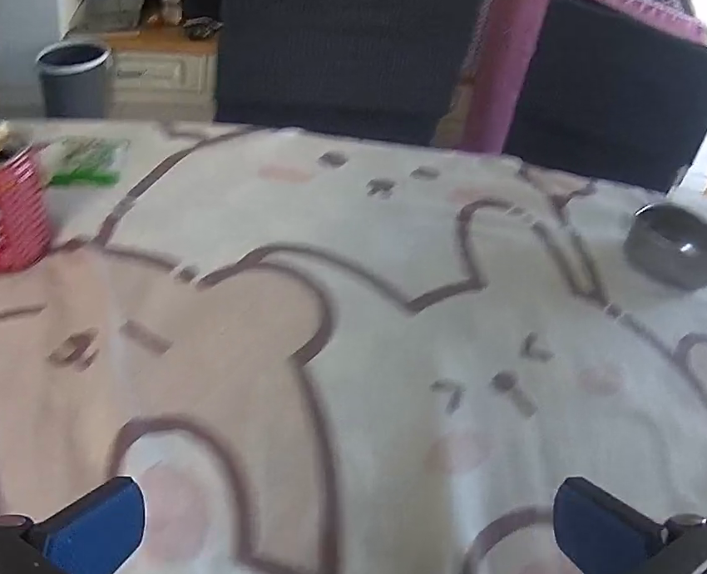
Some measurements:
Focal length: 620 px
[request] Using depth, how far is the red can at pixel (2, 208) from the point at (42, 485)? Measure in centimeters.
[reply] About 18.7 cm.
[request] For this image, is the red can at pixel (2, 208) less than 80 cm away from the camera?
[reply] Yes.
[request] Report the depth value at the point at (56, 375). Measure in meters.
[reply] About 0.349 m.
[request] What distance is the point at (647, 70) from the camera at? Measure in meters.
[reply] About 0.976 m.
